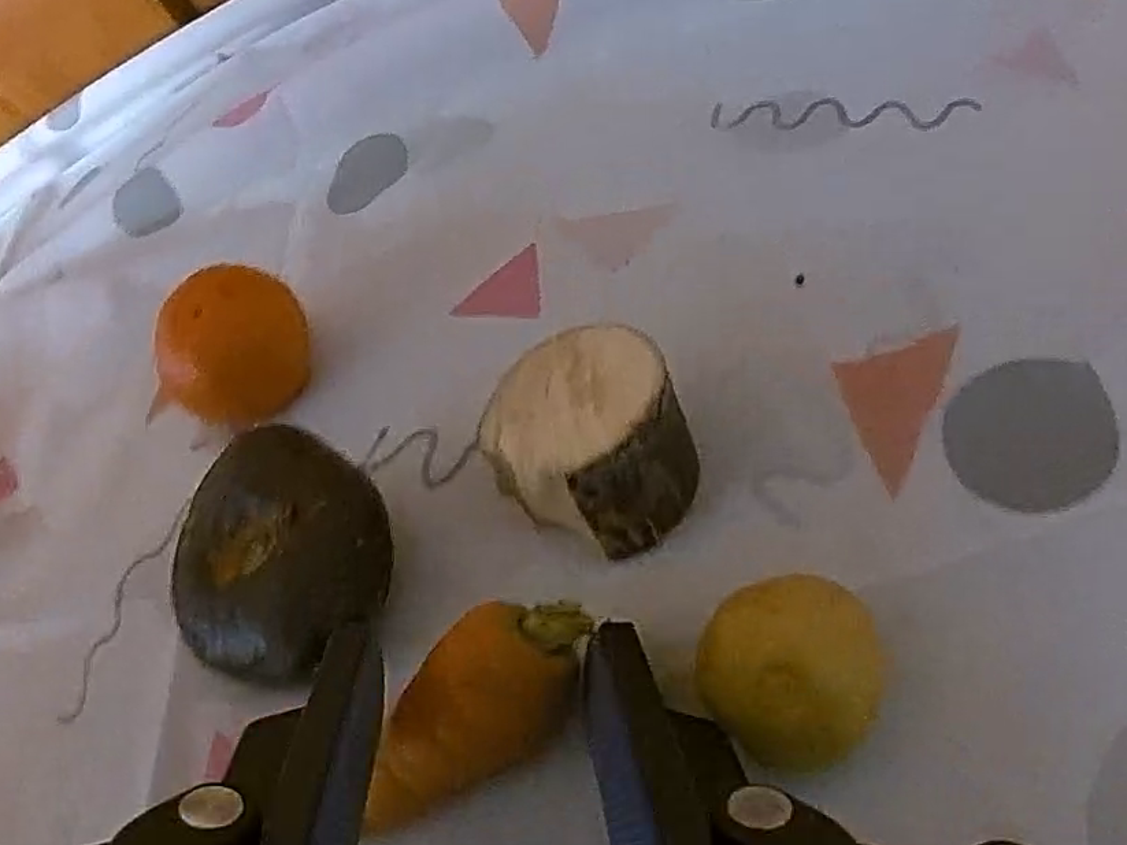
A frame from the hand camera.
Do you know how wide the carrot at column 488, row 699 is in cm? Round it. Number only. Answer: 2
